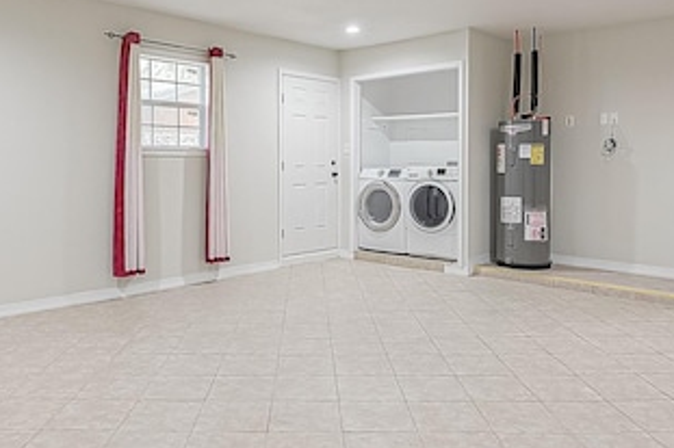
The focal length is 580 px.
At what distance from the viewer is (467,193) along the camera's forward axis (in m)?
5.66

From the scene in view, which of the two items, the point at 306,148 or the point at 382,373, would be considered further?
the point at 306,148

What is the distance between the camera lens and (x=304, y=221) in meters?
6.36

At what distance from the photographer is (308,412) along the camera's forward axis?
2.65 m

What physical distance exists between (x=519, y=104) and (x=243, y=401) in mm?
4503

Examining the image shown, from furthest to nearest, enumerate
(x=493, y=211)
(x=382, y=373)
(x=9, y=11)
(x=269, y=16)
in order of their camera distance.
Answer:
(x=493, y=211) → (x=269, y=16) → (x=9, y=11) → (x=382, y=373)

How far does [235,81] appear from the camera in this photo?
5.52 meters

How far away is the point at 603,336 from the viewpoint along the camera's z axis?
3.82m

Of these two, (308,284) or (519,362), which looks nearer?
(519,362)

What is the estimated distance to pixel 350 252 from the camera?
6716mm

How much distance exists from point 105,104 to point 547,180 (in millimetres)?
4085

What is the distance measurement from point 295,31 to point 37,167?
2.70 meters

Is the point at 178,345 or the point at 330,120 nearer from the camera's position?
the point at 178,345

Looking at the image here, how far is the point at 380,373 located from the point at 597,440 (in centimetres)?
109

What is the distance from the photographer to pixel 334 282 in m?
5.44

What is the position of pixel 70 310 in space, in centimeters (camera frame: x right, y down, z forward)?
(-201, 64, 437)

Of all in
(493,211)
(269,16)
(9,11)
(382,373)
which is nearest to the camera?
(382,373)

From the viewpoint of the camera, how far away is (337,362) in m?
3.31

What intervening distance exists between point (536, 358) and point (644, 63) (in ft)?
11.2

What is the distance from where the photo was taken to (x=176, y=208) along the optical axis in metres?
5.16

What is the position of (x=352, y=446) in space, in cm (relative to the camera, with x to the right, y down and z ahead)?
(5, 86, 234)

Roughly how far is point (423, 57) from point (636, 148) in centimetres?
221

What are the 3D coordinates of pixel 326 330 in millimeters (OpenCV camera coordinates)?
(-81, 692, 3933)
